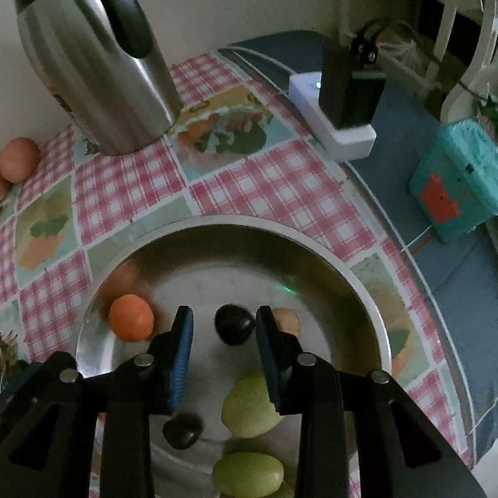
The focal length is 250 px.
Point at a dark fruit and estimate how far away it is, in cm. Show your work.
Position in the image: (233, 323)
Opposite edges: (234, 304), (234, 346)
Size in the image = 346 - 304 = 42 px
Physical size ≈ 2.8 cm
Distance = focal length * physical size / size in the image = 250 * 2.8 / 42 = 16.7 cm
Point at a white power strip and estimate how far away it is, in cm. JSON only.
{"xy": [335, 133], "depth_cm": 18.5}
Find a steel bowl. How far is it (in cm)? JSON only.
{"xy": [223, 230], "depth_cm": 17.2}
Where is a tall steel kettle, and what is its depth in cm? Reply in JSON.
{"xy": [93, 65], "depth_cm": 14.9}
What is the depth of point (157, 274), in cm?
18.9
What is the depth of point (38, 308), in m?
0.213
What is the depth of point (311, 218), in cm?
19.1
